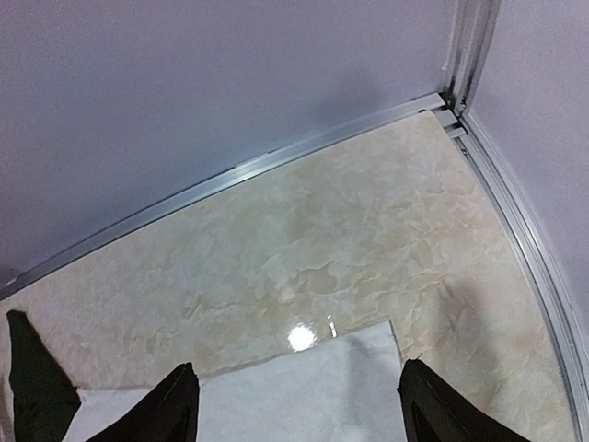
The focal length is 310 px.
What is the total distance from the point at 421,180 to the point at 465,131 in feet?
0.330

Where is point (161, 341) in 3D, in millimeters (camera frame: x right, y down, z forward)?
(-145, 130, 300)

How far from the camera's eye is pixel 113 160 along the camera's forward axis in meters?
0.283

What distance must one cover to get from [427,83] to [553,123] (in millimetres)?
158

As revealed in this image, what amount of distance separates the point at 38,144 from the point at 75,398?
0.311m

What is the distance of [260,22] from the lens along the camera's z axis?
0.209 m

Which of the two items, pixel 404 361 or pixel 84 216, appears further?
pixel 84 216

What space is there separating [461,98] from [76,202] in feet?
1.589

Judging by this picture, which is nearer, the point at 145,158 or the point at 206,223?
the point at 145,158

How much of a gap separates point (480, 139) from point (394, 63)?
0.142m

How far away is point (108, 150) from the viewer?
0.883 ft

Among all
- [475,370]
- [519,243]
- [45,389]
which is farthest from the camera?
[45,389]

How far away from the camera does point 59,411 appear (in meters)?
0.279

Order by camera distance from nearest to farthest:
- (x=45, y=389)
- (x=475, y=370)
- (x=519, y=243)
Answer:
1. (x=475, y=370)
2. (x=519, y=243)
3. (x=45, y=389)

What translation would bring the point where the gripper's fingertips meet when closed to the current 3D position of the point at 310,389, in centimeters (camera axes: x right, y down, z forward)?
(1.2, 9.9, 15.9)

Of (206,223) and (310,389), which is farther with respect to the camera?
(206,223)

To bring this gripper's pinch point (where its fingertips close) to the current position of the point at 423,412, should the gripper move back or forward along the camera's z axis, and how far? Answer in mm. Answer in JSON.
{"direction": "back", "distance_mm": 19}

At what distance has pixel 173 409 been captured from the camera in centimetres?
7.2

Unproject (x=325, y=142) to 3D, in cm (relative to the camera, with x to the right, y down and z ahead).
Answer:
(3.2, -8.5, 33.9)

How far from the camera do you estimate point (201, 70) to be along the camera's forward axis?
23.2cm

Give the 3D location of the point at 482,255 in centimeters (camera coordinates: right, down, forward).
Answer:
(17.5, 3.4, 25.9)

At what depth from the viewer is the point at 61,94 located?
0.634ft

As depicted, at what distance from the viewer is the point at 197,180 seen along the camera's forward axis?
0.361 m

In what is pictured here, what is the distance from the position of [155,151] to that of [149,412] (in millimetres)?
283

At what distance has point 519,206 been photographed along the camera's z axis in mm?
287

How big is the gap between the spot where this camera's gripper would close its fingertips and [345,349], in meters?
0.182

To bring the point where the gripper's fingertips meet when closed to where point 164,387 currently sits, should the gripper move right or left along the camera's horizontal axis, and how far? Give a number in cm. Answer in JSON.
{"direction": "left", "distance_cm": 3.8}
